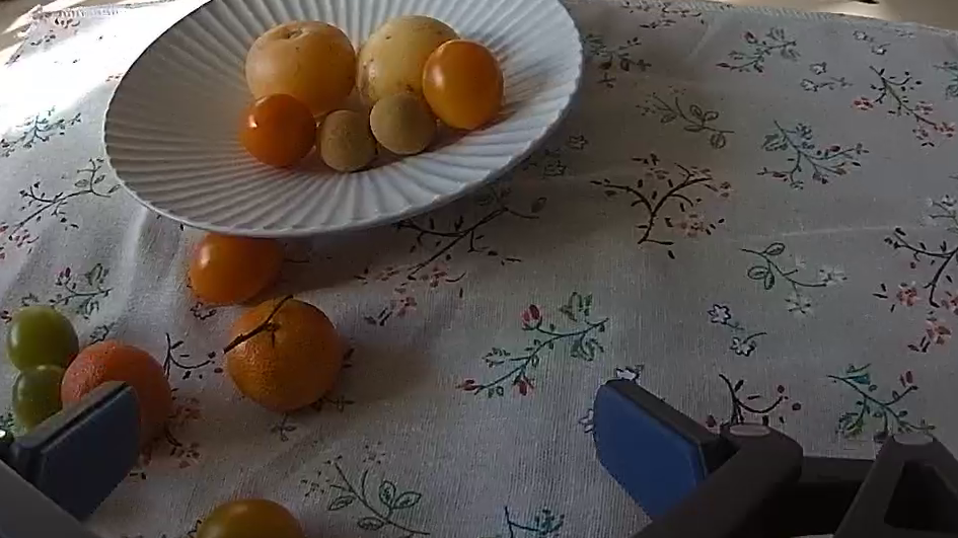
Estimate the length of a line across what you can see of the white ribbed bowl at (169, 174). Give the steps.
True span ≈ 20.3 cm
Opposite edges: (105, 142), (582, 46)
Apparent span = sqrt((582 - 105)^2 + (142 - 46)^2) = 487 px
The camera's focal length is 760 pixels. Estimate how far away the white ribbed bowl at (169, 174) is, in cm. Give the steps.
Depth = focal length * true span / apparent span = 760 * 20.3 / 487 = 31.7 cm
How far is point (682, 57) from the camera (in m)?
0.338
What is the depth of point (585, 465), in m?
0.204
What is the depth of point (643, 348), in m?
0.229
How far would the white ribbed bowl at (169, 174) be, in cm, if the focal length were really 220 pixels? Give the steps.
Depth = focal length * true span / apparent span = 220 * 20.3 / 487 = 9.2 cm
